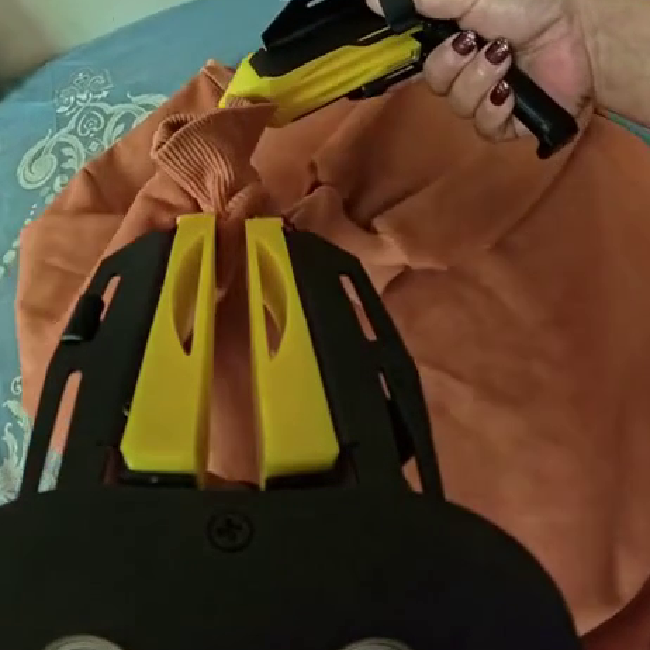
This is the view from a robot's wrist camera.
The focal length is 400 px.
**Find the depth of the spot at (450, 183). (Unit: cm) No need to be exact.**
The spot at (450, 183) sits about 35 cm away.

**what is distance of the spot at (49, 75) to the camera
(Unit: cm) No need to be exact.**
Estimated at 55 cm.

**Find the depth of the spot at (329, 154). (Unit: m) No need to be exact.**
It's roughly 0.38 m from the lens.

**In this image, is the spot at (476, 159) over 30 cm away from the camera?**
Yes.

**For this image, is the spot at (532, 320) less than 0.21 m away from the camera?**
No.

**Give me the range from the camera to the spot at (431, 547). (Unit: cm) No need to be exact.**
The spot at (431, 547) sits about 6 cm away.

